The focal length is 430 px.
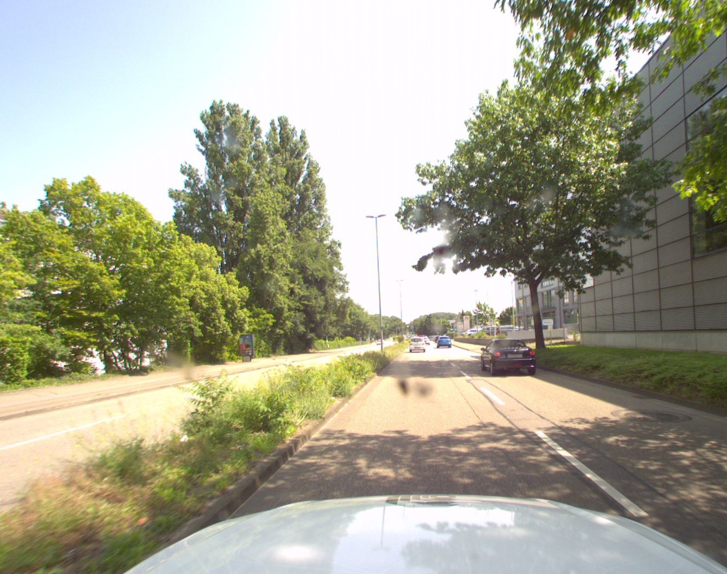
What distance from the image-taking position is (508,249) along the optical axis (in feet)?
71.9

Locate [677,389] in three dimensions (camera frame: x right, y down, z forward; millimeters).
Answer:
(6754, 2142, 8261)

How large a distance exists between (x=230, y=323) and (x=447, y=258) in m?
20.5

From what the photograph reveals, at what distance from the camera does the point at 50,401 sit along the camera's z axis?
48.8 ft

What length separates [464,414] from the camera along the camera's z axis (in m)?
7.86

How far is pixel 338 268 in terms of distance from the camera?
6447 centimetres

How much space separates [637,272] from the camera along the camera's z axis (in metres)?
23.6

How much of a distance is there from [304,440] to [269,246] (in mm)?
41115

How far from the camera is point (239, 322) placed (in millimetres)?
34658

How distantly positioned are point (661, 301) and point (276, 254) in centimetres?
3424

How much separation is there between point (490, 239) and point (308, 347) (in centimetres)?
4743

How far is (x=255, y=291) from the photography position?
48468 mm

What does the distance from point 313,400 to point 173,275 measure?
68.0 feet

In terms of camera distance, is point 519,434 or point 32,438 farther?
point 32,438

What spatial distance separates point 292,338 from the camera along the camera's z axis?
5393 centimetres

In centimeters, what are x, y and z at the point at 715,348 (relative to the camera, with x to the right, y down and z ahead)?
(1560, 263, 1697)

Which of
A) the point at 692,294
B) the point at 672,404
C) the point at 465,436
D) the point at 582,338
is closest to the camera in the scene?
the point at 465,436

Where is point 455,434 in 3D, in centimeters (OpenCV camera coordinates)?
(142, 223, 620)

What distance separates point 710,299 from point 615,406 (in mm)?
14043

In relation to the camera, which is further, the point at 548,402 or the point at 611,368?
the point at 611,368

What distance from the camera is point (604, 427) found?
20.3ft

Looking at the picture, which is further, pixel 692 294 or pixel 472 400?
pixel 692 294

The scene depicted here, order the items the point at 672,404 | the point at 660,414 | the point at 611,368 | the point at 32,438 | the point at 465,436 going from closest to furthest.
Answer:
1. the point at 465,436
2. the point at 660,414
3. the point at 672,404
4. the point at 32,438
5. the point at 611,368
